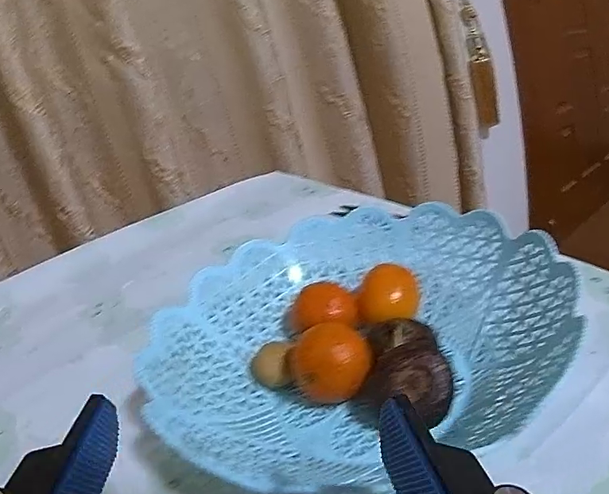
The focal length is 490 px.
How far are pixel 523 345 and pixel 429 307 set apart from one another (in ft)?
0.25

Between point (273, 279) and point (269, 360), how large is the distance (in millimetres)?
68

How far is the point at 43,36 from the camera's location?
0.65 meters

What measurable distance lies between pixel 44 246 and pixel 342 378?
0.69m

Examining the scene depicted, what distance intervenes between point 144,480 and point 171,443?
8.0cm

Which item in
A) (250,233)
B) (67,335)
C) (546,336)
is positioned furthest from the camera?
(250,233)

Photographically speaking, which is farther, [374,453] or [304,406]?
[304,406]

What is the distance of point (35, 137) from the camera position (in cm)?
59.5

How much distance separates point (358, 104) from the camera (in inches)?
35.01

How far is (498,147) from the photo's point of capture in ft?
4.44

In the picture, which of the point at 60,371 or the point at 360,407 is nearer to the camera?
the point at 360,407

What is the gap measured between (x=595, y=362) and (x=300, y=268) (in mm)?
193

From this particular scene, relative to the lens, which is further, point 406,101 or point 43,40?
point 406,101

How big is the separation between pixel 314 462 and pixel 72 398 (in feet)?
0.61

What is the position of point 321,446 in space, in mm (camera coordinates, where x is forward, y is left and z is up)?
(220, -10, -95)

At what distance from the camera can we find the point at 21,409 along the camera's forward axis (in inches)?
11.58

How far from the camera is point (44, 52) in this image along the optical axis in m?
0.66

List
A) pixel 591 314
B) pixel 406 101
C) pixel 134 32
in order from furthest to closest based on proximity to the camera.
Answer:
pixel 406 101
pixel 134 32
pixel 591 314

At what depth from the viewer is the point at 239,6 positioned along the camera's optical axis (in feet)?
2.44

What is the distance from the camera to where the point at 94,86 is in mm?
696

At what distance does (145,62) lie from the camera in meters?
0.66

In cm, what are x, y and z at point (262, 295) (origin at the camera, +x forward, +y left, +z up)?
(30.8, 2.6, -3.1)

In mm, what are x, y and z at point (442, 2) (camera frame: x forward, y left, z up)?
(882, -291, 496)
